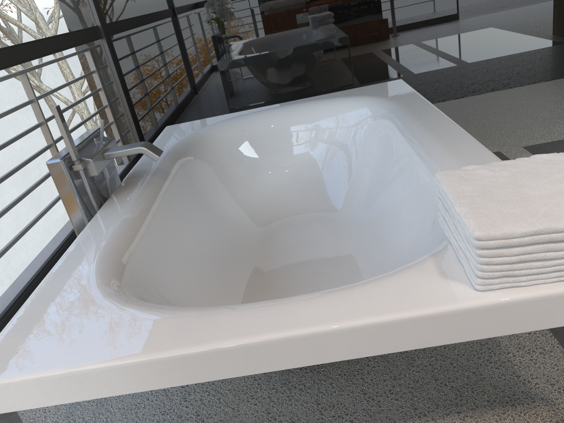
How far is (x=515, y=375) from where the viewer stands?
1.35 metres

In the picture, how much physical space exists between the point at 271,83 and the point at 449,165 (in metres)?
2.54

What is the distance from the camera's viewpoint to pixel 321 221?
2.37 metres

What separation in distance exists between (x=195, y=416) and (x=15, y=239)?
3463mm

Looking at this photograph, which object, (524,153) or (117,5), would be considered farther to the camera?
(117,5)

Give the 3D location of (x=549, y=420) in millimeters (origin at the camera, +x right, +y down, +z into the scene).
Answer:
(661, 529, 1208)

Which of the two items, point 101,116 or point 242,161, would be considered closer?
point 242,161

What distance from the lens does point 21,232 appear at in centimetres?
430

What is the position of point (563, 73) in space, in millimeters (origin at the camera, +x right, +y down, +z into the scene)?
(2172, -1028, 3773)

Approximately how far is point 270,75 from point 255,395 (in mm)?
2796

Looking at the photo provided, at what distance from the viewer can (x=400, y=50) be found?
370cm

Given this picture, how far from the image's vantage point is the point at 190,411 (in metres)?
1.47

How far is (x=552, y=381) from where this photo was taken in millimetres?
1308

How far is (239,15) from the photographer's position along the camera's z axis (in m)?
3.60

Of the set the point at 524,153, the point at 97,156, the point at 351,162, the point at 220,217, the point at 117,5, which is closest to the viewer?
the point at 97,156

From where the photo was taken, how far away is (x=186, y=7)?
11.7 ft

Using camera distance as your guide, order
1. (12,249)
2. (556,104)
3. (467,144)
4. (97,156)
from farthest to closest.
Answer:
(556,104) → (12,249) → (97,156) → (467,144)

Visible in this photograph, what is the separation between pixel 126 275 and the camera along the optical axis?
4.45 feet

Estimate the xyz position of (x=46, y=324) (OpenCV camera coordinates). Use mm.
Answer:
(-539, 270, 1119)

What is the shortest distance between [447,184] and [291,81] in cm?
290

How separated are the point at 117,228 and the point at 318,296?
82 cm

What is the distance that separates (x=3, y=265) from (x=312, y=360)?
8.67 ft
